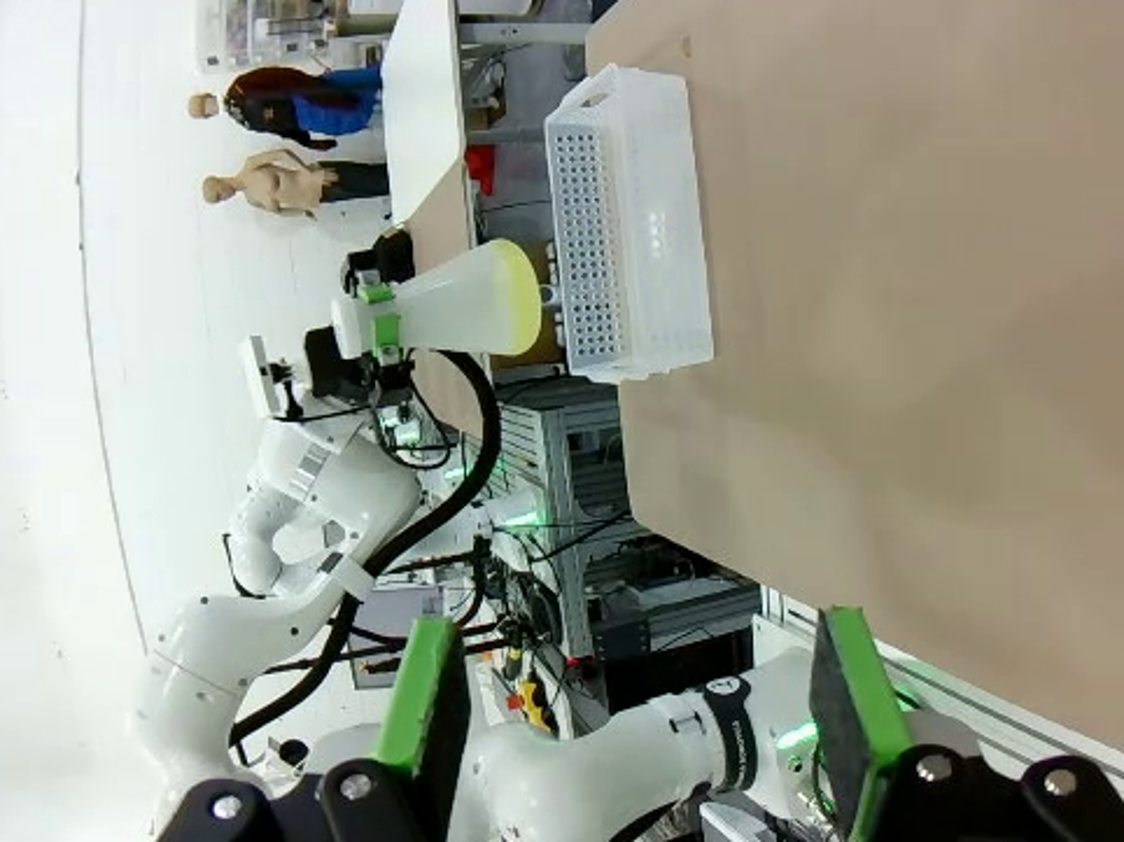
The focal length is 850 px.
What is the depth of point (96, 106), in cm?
325.9
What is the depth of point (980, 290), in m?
0.456
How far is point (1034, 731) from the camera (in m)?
0.616
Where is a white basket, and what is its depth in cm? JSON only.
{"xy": [609, 229], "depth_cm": 92.8}
